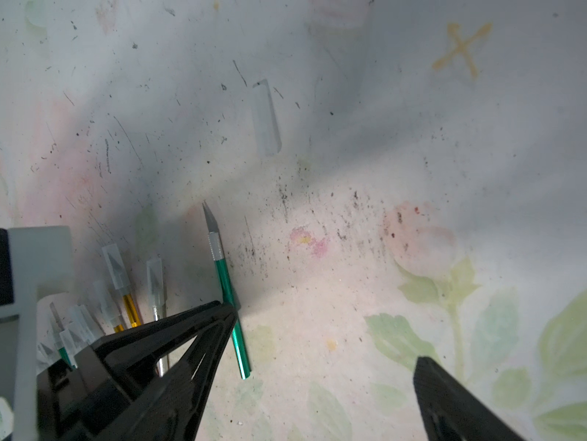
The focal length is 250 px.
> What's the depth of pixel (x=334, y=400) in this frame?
18.1 cm
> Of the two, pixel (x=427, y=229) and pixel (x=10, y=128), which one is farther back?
Pixel (x=10, y=128)
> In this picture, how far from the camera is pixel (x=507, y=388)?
13.6 cm
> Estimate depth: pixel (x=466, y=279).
13.7 cm
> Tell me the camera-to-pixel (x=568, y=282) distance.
12.0 cm
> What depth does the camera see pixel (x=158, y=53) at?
19.5 cm
